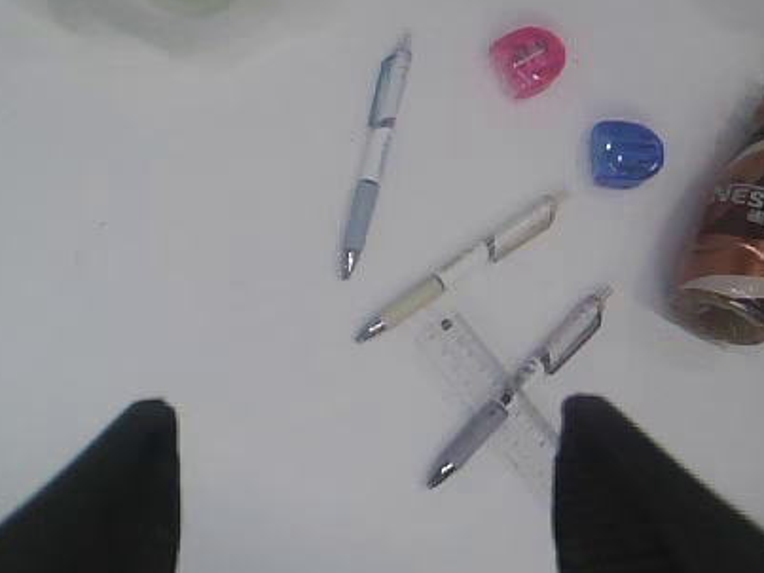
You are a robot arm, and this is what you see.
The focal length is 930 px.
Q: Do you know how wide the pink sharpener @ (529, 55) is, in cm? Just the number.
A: 4.0
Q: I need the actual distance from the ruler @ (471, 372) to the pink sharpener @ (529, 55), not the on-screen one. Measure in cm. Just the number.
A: 18.4
